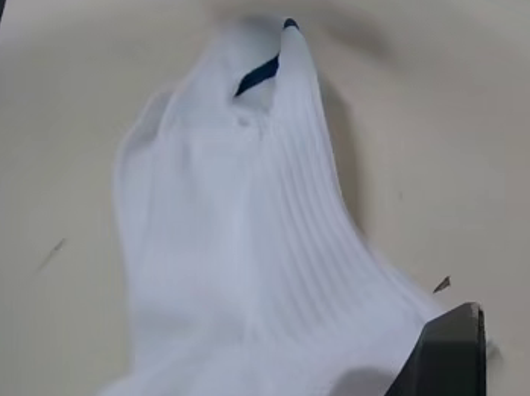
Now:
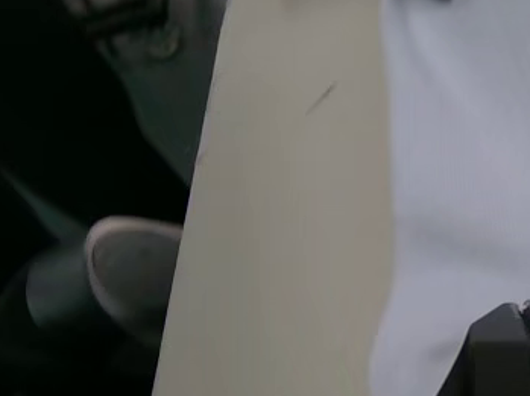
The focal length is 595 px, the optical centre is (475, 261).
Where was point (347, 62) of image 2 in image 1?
[77, 218]
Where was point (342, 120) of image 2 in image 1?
[71, 270]
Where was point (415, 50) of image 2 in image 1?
[138, 197]
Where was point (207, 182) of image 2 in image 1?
out of view
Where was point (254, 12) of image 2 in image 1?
out of view
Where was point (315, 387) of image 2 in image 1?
out of view
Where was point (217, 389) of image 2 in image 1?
out of view
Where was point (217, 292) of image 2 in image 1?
out of view
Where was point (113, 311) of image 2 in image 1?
out of view
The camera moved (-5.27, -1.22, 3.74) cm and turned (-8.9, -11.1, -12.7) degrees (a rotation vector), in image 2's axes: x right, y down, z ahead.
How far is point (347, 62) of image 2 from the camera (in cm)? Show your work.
In image 1: (77, 218)
Lens distortion: too large to triangulate
Depth by eye ≈ 20.5 cm
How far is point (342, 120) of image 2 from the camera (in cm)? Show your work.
In image 1: (71, 270)
Lens distortion: too large to triangulate
Depth by eye ≈ 18.9 cm
